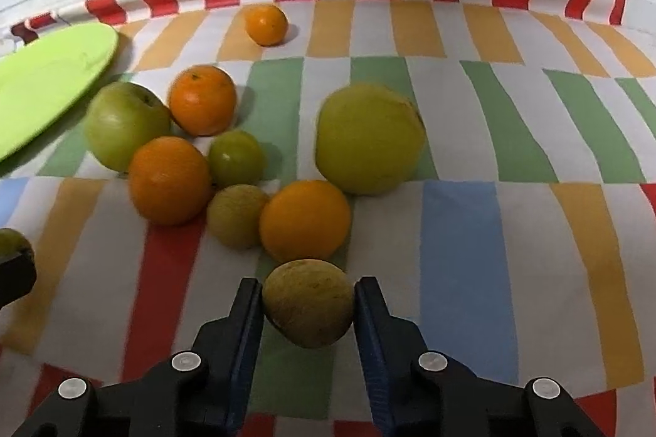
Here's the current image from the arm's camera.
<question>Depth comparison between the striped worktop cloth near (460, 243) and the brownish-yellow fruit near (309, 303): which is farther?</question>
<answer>Of the striped worktop cloth near (460, 243) and the brownish-yellow fruit near (309, 303), the more distant from the viewpoint is the striped worktop cloth.</answer>
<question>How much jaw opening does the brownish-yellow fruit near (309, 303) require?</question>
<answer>In reality, the brownish-yellow fruit near (309, 303) is 0.027 meters wide.</answer>
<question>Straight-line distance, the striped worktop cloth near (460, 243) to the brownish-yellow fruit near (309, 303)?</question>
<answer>The 3D distance between the striped worktop cloth near (460, 243) and the brownish-yellow fruit near (309, 303) comes to 0.084 meters.</answer>
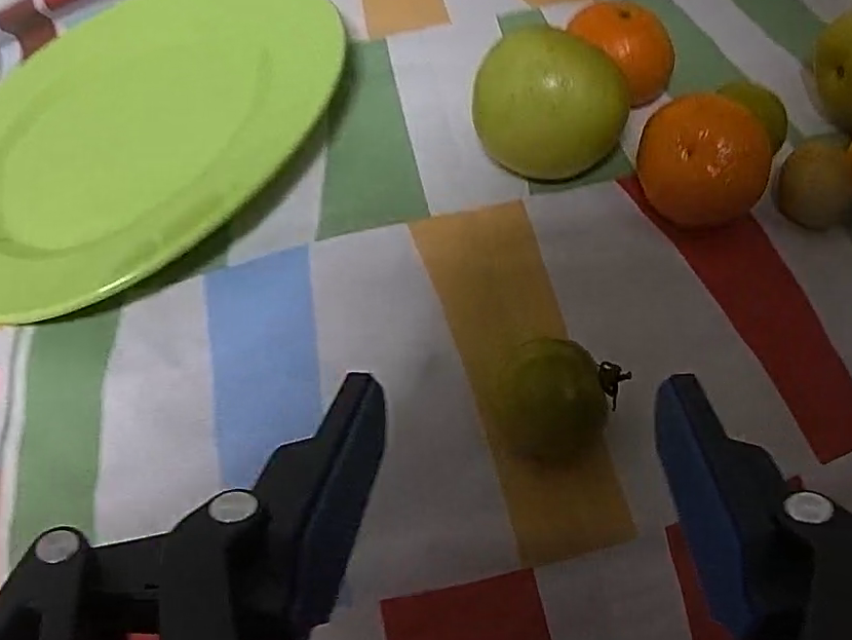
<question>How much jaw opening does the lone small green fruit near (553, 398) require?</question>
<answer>In reality, the lone small green fruit near (553, 398) is 0.027 meters wide.</answer>
